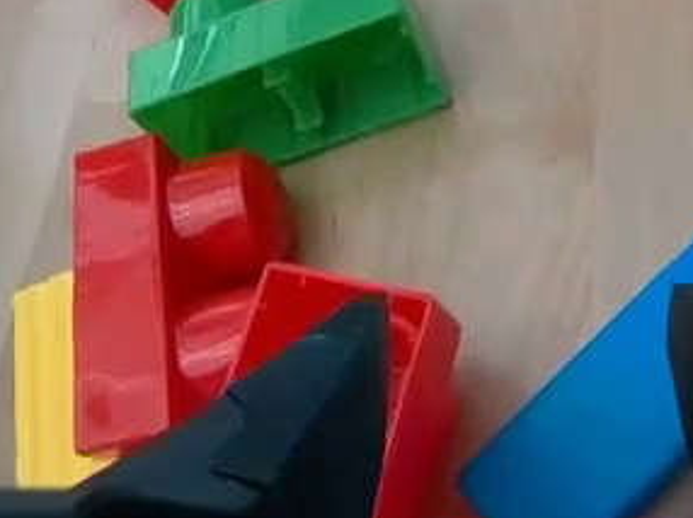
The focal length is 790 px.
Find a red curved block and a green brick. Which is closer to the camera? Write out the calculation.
Red curved block: pixel (304, 294), depth ≈ 13.1 cm
Green brick: pixel (291, 71), depth ≈ 16.5 cm
Depths: 13.1 < 16.5
Closer: red curved block
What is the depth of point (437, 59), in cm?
18.7
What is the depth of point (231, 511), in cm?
5.3
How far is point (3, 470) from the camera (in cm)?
17.5
